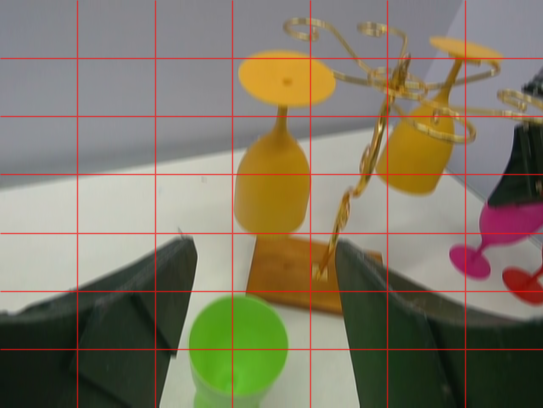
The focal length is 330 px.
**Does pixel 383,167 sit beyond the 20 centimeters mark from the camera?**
Yes

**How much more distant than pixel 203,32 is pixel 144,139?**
9.3 centimeters

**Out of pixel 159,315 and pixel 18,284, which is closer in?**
Pixel 159,315

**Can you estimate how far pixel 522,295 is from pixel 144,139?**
74.8 centimeters

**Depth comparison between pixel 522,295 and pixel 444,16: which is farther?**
Pixel 444,16

